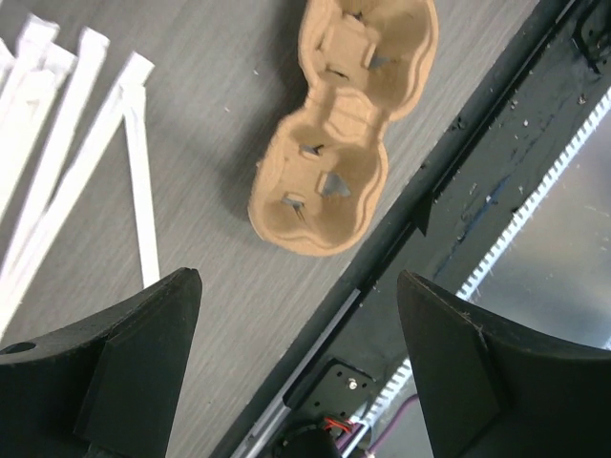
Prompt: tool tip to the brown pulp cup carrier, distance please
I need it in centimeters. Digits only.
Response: 22.3

